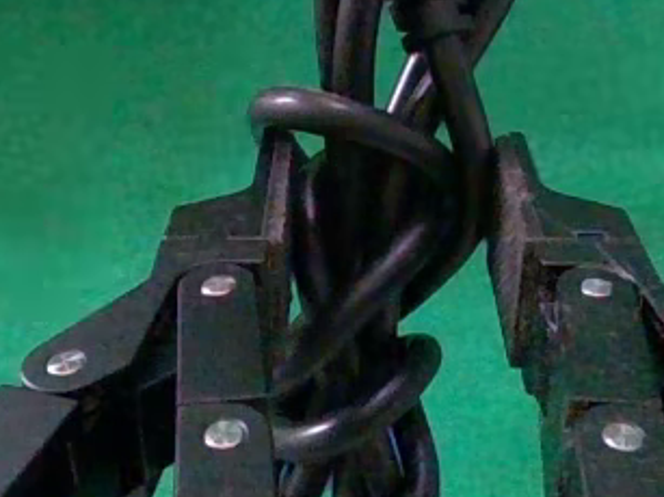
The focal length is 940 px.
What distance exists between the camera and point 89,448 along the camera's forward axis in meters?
0.107

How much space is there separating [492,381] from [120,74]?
0.576 feet

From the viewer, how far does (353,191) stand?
15.7 centimetres

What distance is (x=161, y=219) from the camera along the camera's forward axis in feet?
1.161

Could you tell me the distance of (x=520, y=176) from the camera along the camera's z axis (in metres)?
0.151

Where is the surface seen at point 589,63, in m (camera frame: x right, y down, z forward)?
(0.085, -0.061, 0.306)

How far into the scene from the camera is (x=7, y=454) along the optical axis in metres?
0.095

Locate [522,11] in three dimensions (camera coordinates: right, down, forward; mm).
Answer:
(64, -79, 308)

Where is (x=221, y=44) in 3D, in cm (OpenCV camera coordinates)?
(-4.0, -7.4, 33.5)

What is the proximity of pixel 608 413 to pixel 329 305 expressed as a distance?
0.067 m

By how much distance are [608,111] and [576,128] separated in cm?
1.2

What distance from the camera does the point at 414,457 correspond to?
0.171 metres

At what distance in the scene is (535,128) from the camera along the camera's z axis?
0.315 m

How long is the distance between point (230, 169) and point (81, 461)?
244mm

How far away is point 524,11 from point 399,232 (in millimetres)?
175

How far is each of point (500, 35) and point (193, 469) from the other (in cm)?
24.9

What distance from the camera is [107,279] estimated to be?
365 mm

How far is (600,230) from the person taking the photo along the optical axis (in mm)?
137

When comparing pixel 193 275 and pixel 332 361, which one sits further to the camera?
pixel 332 361
